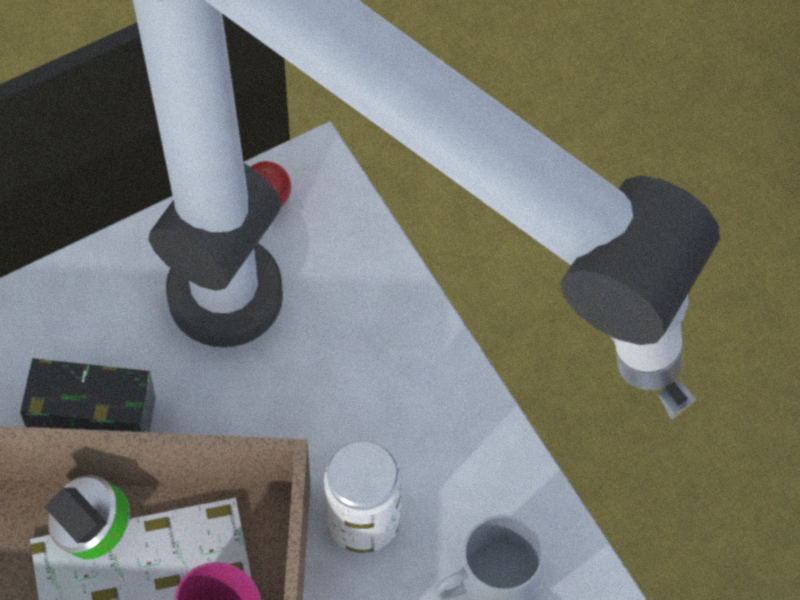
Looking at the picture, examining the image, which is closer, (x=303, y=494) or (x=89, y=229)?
(x=303, y=494)

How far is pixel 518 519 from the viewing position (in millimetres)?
2189

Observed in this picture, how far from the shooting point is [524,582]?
2.233 metres

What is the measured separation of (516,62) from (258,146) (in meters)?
1.000

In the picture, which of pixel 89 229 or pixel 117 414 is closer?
pixel 117 414

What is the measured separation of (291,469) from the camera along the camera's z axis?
2.224 metres

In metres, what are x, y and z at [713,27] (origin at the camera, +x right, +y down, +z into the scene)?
(0.556, -0.484, 3.690)

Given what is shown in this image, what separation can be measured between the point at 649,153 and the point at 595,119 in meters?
0.113

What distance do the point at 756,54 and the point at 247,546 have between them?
1.765 metres

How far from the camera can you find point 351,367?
2.355 meters

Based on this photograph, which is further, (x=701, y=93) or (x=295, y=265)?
(x=701, y=93)

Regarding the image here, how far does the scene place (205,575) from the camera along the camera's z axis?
2.145 metres

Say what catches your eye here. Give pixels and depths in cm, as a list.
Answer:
- block [75, 515]: 213.4 cm
- jar [362, 496]: 214.0 cm

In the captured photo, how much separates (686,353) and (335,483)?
4.450 ft

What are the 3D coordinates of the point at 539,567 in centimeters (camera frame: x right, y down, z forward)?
(14.5, 27.8, 216.4)

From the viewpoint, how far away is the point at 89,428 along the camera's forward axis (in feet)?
7.441

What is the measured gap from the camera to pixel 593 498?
3.269 meters

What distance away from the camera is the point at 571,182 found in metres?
1.779
